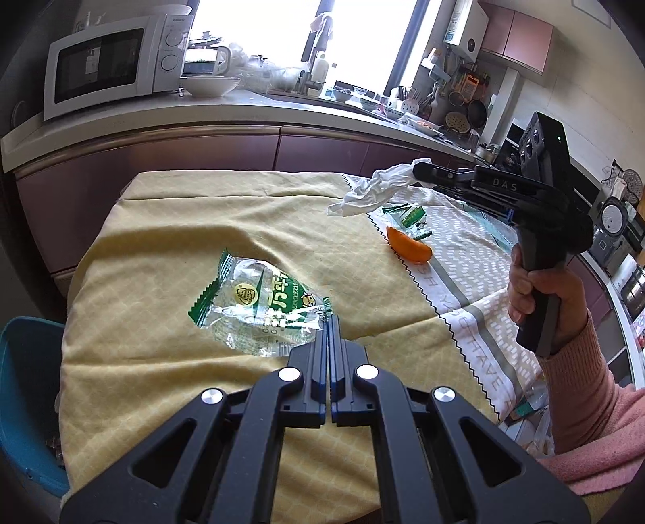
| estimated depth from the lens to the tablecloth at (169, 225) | 21.8 cm |
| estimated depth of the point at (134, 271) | 18.0 cm |
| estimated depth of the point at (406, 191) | 48.5 cm |
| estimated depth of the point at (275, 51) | 86.3 cm |
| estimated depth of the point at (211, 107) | 42.1 cm |
